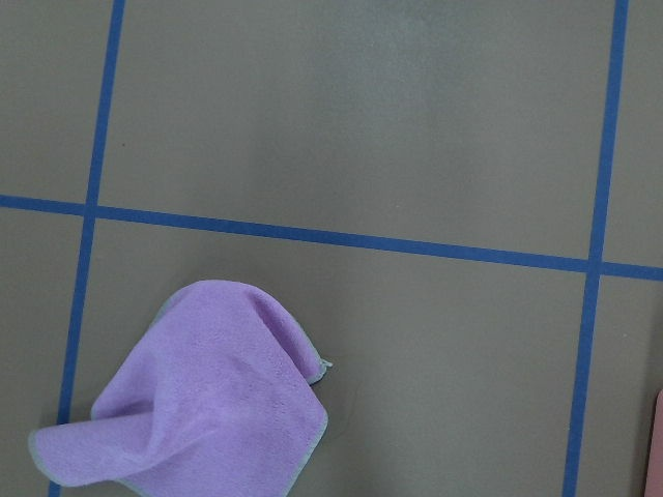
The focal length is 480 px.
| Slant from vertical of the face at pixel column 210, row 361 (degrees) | 58° |
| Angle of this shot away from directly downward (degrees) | 4° |
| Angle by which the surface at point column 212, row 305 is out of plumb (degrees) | 62° |
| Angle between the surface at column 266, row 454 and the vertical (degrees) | 84° |
